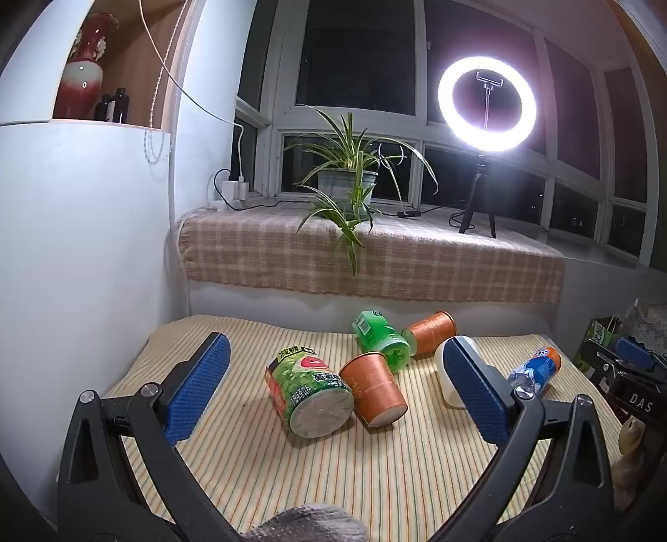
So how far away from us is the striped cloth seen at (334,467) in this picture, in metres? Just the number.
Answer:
0.213
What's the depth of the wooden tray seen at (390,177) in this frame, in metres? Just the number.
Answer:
wooden tray not visible
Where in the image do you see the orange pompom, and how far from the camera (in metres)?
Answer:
not in the image
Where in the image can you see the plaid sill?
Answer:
(375,259)
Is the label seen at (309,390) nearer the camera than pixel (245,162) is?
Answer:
yes
